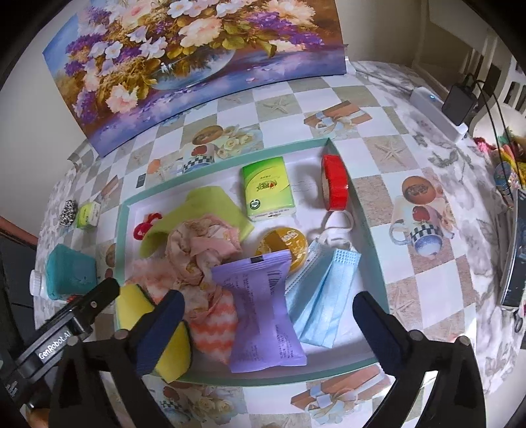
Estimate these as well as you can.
If this image were a map with north pointing up, which of the purple packet at (263, 306) or the red tape roll would lie further north? Answer: The red tape roll.
If a second camera were placed far out along the first camera's view direction, facing back at it, which object would it see as more distant, the purple packet at (263, 306) or the green tissue pack? Answer: The purple packet.
Pushing a blind up over this picture from the bottom, which disappears first: the green tissue pack or the purple packet at (263, 306)? Answer: The purple packet.
